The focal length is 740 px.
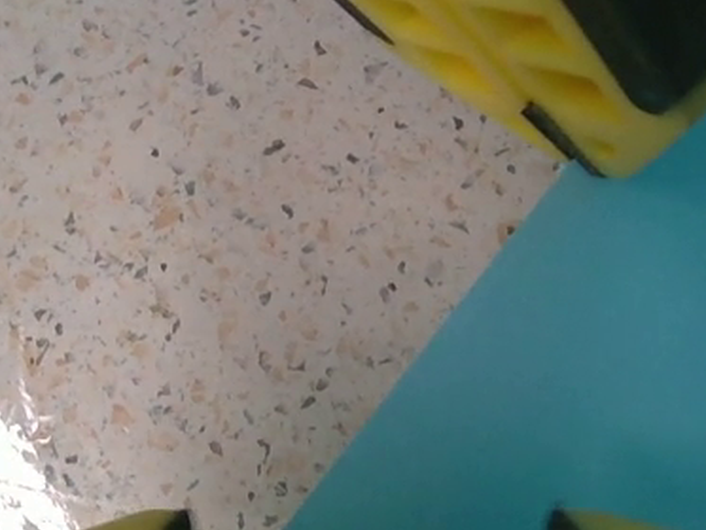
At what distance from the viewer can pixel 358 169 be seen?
0.143m

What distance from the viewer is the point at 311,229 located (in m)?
0.141

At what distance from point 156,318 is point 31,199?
0.035 meters

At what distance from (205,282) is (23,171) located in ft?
0.140

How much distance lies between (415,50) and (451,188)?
0.155 ft

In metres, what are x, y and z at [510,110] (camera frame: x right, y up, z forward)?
(0.021, 0.020, 0.099)

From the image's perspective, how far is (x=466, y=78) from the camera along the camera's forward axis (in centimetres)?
9.8

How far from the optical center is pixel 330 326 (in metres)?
0.138

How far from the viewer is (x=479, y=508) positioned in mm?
130

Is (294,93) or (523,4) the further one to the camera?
(294,93)

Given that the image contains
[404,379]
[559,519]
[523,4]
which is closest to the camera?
[523,4]

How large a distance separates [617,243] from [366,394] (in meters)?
0.054

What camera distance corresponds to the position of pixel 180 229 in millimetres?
142

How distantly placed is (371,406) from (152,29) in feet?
0.283

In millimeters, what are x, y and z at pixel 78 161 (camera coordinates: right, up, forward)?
(-54, 20, 145)

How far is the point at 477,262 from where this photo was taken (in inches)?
5.47

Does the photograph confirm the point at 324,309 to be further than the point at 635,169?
Yes

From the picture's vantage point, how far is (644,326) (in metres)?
0.133

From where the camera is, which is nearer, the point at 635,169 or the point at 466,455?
the point at 635,169

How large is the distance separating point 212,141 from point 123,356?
4.5cm

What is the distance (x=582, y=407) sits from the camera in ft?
0.433

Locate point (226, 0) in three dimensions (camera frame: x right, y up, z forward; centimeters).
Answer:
(-2.6, 5.3, 14.9)

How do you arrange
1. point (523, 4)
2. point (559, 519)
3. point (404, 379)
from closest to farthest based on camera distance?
point (523, 4) → point (559, 519) → point (404, 379)
